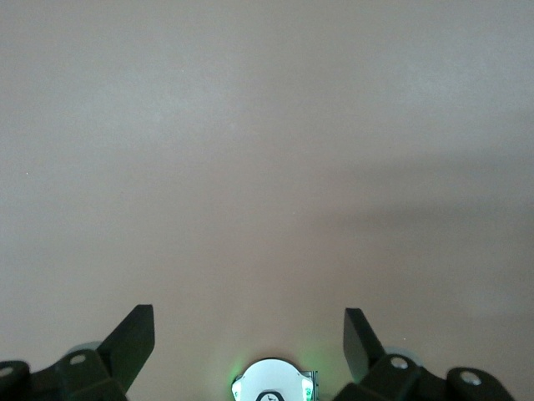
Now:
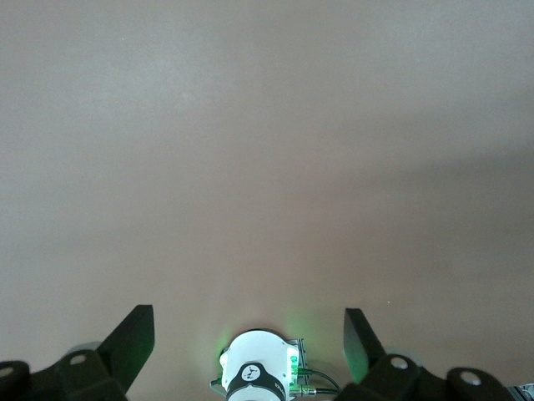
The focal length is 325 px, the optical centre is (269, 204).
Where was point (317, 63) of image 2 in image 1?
[355, 109]
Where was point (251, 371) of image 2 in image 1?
[270, 399]
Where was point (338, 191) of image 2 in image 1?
[364, 227]
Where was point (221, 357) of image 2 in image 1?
[234, 385]
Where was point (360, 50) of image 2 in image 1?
[395, 102]
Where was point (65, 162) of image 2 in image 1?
[108, 178]
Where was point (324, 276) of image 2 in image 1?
[344, 308]
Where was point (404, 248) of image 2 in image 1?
[421, 286]
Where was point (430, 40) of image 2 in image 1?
[456, 99]
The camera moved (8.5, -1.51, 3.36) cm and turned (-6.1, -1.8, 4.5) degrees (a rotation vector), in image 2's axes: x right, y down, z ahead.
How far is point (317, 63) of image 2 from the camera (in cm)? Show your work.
Same point in image 1: (355, 109)
Lens distortion: small
Without the rotation = (355, 109) rotated by (6.1, 1.8, -4.5) degrees = (360, 62)
Parallax in x = 360 - 317 = 43 px
Pixels from centre = 360 - 269 = 91 px
Depth = (focal length * move right - pixels from centre * move ahead) / parallax = (325 * 8.5 - 91 * 3.36) / 43 = (2762.5 - 305.76) / 43 = 2456.74 / 43 = 57.1 cm
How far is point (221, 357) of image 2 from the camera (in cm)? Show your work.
Same point in image 1: (234, 385)
Lens distortion: small
Without the rotation = (234, 385) rotated by (6.1, 1.8, -4.5) degrees = (258, 343)
Parallax in x = 258 - 221 = 37 px
Pixels from centre = 258 - 269 = -11 px
Depth = (focal length * move right - pixels from centre * move ahead) / parallax = (325 * 8.5 - (-11) * 3.36) / 37 = (2762.5 - (-36.96)) / 37 = 2799.46 / 37 = 75.7 cm
